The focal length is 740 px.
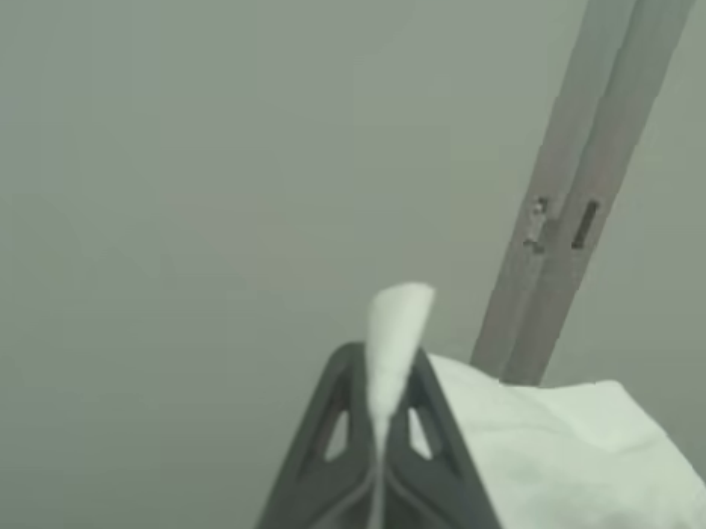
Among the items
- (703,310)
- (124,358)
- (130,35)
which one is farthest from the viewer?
(703,310)

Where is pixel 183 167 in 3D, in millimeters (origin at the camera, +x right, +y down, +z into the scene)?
(-97, -56, 434)

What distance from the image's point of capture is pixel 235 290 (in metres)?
0.47

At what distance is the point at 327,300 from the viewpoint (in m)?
0.48

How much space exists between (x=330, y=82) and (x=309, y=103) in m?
0.02

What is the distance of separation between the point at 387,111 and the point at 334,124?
0.03 m

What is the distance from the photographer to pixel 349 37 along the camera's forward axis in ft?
1.39

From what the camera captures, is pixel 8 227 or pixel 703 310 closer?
pixel 8 227

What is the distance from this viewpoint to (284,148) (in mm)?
440

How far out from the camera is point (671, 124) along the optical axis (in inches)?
19.05

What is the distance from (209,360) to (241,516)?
0.13m

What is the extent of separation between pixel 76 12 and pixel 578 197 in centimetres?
31.6

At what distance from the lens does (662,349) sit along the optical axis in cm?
54.8

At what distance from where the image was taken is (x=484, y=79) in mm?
442

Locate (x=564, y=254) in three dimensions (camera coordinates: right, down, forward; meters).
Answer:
(0.144, -0.006, 0.498)

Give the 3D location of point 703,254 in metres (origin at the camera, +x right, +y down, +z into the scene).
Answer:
(0.250, -0.007, 0.522)

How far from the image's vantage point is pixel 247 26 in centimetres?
41.2

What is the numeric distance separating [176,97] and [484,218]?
0.659 ft

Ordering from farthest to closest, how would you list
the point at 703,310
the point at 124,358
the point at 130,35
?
the point at 703,310 > the point at 124,358 > the point at 130,35

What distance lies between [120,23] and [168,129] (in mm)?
60

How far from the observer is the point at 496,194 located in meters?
0.47
